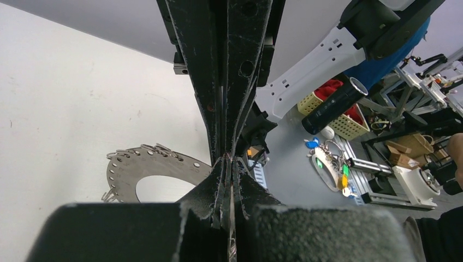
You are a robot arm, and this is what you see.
Q1. Which of the green tag near x=344, y=166 or the black cylinder near x=352, y=91 survives longer if the picture is cropped downward from its top?
A1. the green tag

Q2. Would turning the camera right reduce the error in centring the yellow basket near x=348, y=128?
A2. yes

